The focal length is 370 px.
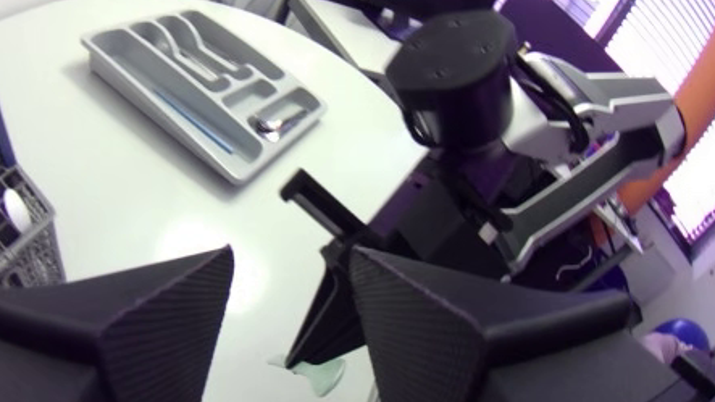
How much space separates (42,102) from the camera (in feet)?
1.177

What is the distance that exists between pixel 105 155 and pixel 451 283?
18.13 inches

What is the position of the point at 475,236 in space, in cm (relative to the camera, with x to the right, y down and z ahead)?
(5.3, 1.7, 15.9)

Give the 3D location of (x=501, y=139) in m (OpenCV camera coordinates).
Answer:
(0.081, -0.032, 0.192)

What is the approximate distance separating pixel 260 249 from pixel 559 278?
5.585 feet

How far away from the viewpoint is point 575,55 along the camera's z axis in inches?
57.86

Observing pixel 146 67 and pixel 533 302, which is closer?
pixel 533 302

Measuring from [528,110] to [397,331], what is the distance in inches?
6.54

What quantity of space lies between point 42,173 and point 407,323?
0.447m

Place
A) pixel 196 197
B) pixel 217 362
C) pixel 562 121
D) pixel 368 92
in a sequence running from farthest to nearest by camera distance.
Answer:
pixel 368 92 > pixel 196 197 > pixel 217 362 > pixel 562 121

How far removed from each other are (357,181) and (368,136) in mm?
147

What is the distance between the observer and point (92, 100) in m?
0.414

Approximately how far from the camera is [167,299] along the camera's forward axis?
60 mm

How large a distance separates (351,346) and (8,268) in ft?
0.797

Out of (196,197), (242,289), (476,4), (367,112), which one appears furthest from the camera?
(476,4)

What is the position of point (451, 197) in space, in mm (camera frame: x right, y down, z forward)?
(46, -1, 177)

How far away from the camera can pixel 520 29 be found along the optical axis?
146.2 centimetres

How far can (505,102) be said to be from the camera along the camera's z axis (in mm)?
170

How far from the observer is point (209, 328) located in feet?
0.280

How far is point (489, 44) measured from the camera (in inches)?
6.12

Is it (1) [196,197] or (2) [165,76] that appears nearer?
(1) [196,197]

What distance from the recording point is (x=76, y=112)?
0.388 meters

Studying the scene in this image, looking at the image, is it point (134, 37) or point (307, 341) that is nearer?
point (307, 341)
